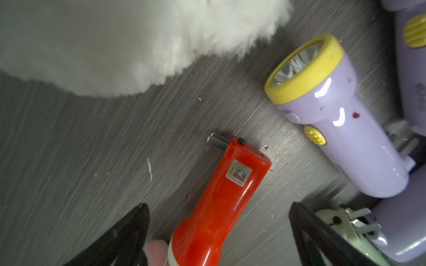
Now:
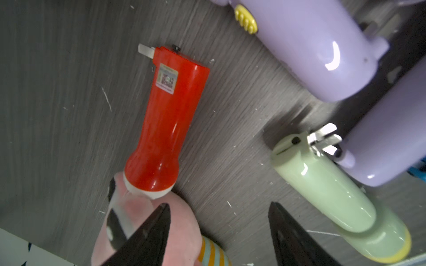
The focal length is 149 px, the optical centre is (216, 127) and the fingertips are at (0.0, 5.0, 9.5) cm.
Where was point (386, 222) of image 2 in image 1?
out of view
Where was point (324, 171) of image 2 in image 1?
[366, 252]
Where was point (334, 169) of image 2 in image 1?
[371, 247]
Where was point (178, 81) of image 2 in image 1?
[250, 177]
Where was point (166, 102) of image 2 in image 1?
[233, 193]
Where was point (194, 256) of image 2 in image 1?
out of view
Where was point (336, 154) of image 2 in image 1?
[370, 232]
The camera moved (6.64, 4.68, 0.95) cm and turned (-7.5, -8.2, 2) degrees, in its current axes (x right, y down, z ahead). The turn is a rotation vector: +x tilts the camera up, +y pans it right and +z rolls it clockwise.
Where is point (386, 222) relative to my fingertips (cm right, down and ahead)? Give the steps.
Same point in image 1: out of view, so can't triangulate
Depth by eye ≈ 11.4 cm
Right of the camera ≈ 13.0 cm
Down from the camera ≈ 6.8 cm
From the fingertips = (right, down, depth) − fingertips = (13.0, 6.8, 11.4) − (0.0, 5.0, 9.5) = (13.0, 1.8, 1.9) cm
Would the fingertips close on that exact spot? no
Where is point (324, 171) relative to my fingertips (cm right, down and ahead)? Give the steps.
Same point in image 1: (366, 252)
Lens distortion: small
Without the rotation = (366, 252) rotated by (7.5, 8.2, -2) degrees = (401, 233)
Parallax in x = 401 − 324 = 77 px
Pixels from centre = 401 − 216 = 185 px
Depth = (focal length × move right − pixels from centre × move ahead) / parallax = (149 × 6.64 − 185 × 0.95) / 77 = (989.36 − 175.75) / 77 = 813.61 / 77 = 10.6 cm
Right of the camera ≈ 7.7 cm
Down from the camera ≈ 2.9 cm
From the fingertips = (right, down, depth) − fingertips = (7.7, 2.9, 10.6) − (0.0, 5.0, 9.5) = (7.7, -2.1, 1.1) cm
Would the fingertips close on that exact spot? no
